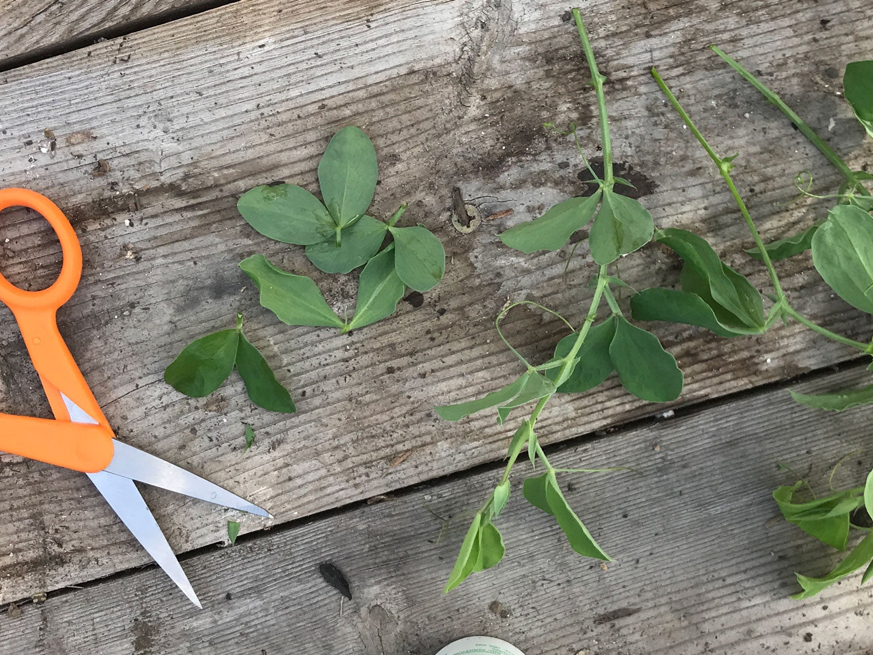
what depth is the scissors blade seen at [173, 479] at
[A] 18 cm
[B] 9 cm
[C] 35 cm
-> C
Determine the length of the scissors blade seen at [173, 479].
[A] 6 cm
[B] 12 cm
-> A
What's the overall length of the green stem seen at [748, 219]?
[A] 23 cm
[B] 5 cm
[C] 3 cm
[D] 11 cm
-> D
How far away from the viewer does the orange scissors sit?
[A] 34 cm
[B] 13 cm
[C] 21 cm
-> A
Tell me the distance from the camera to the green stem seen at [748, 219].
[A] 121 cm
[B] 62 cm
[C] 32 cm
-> C
